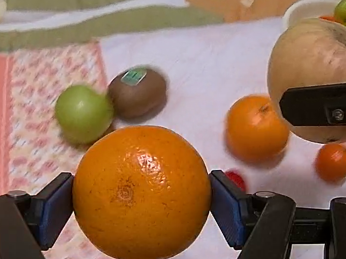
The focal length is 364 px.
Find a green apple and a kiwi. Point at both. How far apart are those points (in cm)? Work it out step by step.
Green apple: at (83, 113), depth ≈ 31.0 cm
Kiwi: at (139, 91), depth ≈ 33.7 cm
Difference across the image ≈ 5.1 cm
Depth difference = 33.7 − 31.0 = 2.7 cm
Distance = √(difference across the image² + depth difference²) = √(5.1² + 2.7²) = 5.8 cm
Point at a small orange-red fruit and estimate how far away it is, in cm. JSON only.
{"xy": [334, 161], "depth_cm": 28.5}
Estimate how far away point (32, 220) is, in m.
0.10
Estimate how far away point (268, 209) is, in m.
0.10
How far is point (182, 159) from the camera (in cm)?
13.5
